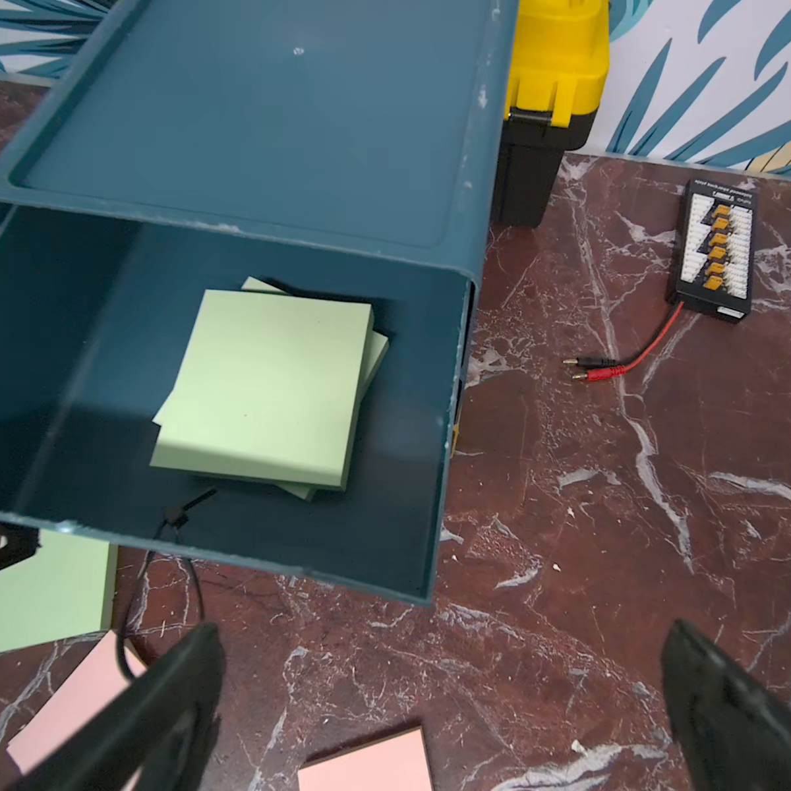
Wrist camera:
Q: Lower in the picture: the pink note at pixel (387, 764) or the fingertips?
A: In the picture, the pink note at pixel (387, 764) appears lower than the fingertips.
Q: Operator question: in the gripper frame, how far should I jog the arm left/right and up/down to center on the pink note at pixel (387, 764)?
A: In the end effector's frame, pointing the fingers straight at the pink note at pixel (387, 764) calls for a shift of 33 mm left and 227 mm down.
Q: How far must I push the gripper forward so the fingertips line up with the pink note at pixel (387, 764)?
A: Estimated 85 mm.
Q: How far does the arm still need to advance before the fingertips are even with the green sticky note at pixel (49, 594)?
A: 151 mm.
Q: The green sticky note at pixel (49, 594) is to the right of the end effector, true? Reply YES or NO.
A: NO
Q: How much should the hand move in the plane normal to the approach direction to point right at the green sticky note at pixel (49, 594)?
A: The alignment correction needed for the green sticky note at pixel (49, 594) in the gripper's frame is 273 mm left and 169 mm down.
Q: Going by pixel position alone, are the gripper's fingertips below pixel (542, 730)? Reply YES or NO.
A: NO.
